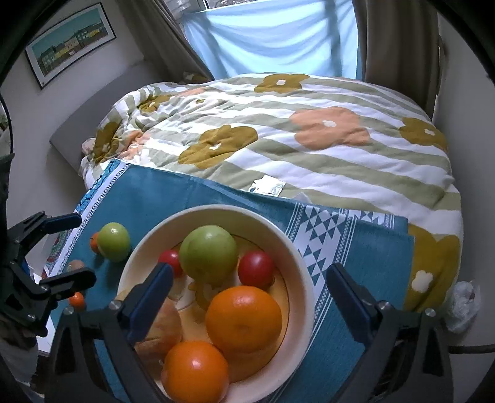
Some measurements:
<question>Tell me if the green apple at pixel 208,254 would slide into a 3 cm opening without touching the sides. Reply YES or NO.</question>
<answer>NO.</answer>
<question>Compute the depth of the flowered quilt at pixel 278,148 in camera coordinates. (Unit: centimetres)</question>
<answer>55.2 cm.</answer>
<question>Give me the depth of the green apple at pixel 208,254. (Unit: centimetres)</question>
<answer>14.6 cm.</answer>
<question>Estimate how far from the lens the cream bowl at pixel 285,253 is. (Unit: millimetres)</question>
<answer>154 mm.</answer>
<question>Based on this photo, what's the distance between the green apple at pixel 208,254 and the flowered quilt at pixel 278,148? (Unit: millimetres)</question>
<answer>479 mm.</answer>
